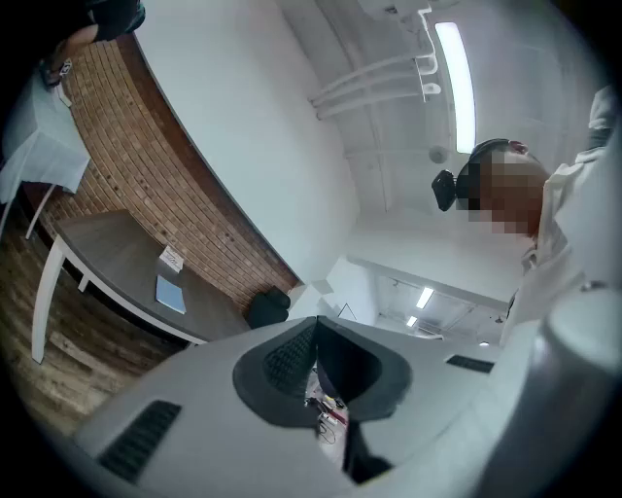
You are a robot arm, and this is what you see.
Looking at this photo, what's the depth of point 333,196 in cm?
Answer:
191 cm.
Find the depth of point 390,201. Give it in cm.
Answer:
216 cm.
what is distance between point 390,136 and point 235,222
Give it in cm.
Answer:
199 cm.
Judge whether point 388,275 lies more than 80 cm away from the camera.
Answer:
Yes.
Please determine how far apart point 250,245 and point 333,196 are. Give it in cm.
Answer:
124 cm.
Quick one: depth of point 245,166 in cm?
Answer:
103 cm.
